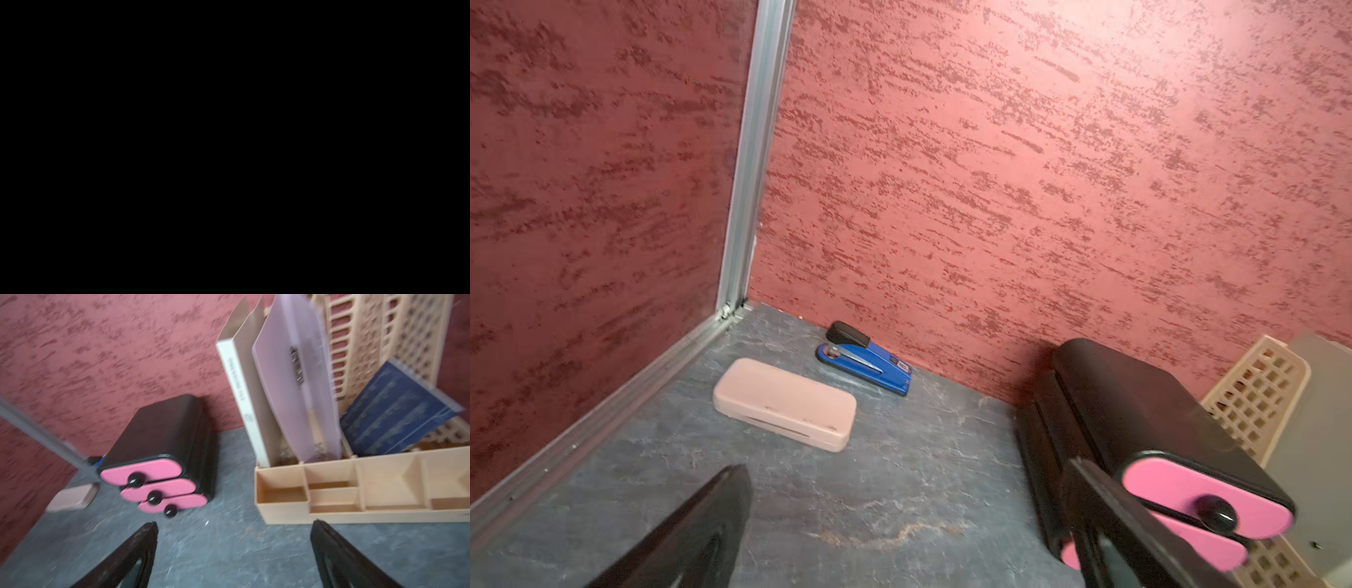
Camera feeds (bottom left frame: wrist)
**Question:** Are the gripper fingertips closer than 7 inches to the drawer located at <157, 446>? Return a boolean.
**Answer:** False

